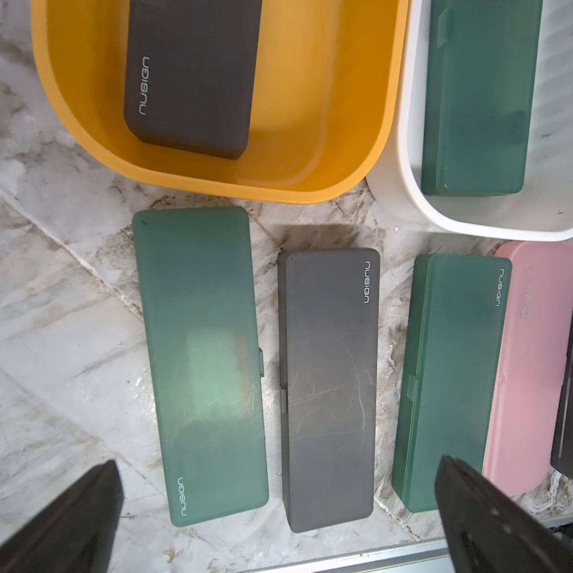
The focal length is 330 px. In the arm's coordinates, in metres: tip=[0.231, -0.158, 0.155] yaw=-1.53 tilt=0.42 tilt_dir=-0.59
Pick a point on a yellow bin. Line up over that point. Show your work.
Yellow bin: pixel (331, 37)
Going straight down, the gripper lands at: (232, 349)
Offset right in the image ≈ 0.070 m
Offset up in the image ≈ 0.189 m
Image right, in the arm's axes = (cos(yaw), sin(yaw)) = (cos(-1.53), sin(-1.53)) = (0.041, -0.999)
Image up, in the arm's axes = (-sin(yaw), cos(yaw)) = (0.999, 0.041)
Move = offset right · image right + offset up · image up = 0.070 · (0.041, -0.999) + 0.189 · (0.999, 0.041) = (0.192, -0.062) m
New position = tip + move = (0.231, -0.158) + (0.192, -0.062) = (0.423, -0.220) m
Distance to move = √(0.192² + (-0.062)²) = 0.202 m
Lined up before the move (within 0.02 m)? 0.202 ≥ 0.02, so no
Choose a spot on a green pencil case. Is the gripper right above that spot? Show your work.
Green pencil case: pixel (192, 243)
Going straight down, the gripper lands at: (232, 349)
Offset right in the image ≈ -0.022 m
Offset up in the image ≈ 0.063 m
Image right, in the arm's axes = (cos(yaw), sin(yaw)) = (cos(-1.53), sin(-1.53)) = (0.041, -0.999)
Image up, in the arm's axes = (-sin(yaw), cos(yaw)) = (0.999, 0.041)
Move = offset right · image right + offset up · image up = -0.022 · (0.041, -0.999) + 0.063 · (0.999, 0.041) = (0.062, 0.025) m
New position = tip + move = (0.231, -0.158) + (0.062, 0.025) = (0.293, -0.133) m
Distance to move = √(0.062² + 0.025²) = 0.067 m
Lined up (within 0.02 m)? 0.067 ≥ 0.02, so no
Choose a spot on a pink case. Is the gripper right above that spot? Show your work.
Pink case: pixel (545, 264)
Going straight down, the gripper lands at: (232, 349)
Offset right in the image ≈ 0.253 m
Offset up in the image ≈ 0.048 m
Image right, in the arm's axes = (cos(yaw), sin(yaw)) = (cos(-1.53), sin(-1.53)) = (0.041, -0.999)
Image up, in the arm's axes = (-sin(yaw), cos(yaw)) = (0.999, 0.041)
Move = offset right · image right + offset up · image up = 0.253 · (0.041, -0.999) + 0.048 · (0.999, 0.041) = (0.058, -0.251) m
New position = tip + move = (0.231, -0.158) + (0.058, -0.251) = (0.289, -0.409) m
Distance to move = √(0.058² + (-0.251)²) = 0.258 m
Lined up (within 0.02 m)? 0.258 ≥ 0.02, so no
